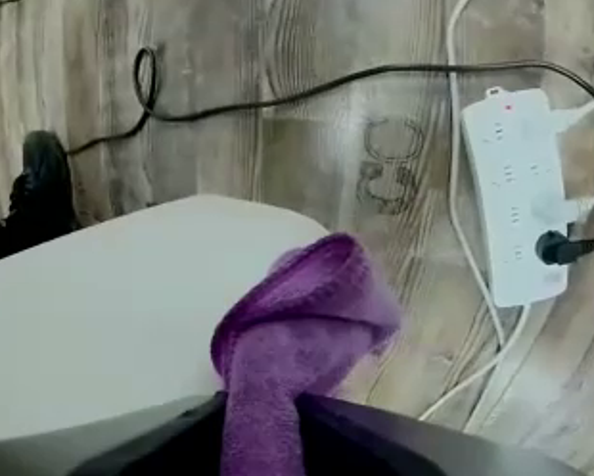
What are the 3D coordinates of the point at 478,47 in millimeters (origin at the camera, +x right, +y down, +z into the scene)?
(184, -189, 243)

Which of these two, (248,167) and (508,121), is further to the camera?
(248,167)

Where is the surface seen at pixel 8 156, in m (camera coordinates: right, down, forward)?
(-0.705, -0.218, 0.507)

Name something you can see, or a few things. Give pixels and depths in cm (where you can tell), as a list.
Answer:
- white power strip [514,190]: 25.1 cm
- purple cloth [294,315]

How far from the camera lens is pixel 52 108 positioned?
1.370 feet

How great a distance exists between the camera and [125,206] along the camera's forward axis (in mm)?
436

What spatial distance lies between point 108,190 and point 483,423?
72.7 cm

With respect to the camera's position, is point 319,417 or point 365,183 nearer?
point 319,417

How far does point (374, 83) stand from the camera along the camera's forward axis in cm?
28.5

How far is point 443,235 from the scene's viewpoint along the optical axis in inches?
12.30

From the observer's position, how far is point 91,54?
0.361m

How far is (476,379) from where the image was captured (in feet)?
1.154

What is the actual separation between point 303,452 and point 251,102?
342 mm

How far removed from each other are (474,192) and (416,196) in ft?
0.198

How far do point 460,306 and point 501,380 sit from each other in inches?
5.70

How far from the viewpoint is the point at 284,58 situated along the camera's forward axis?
300mm

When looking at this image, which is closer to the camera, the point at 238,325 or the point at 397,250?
the point at 238,325

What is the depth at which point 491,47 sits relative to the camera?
239 mm
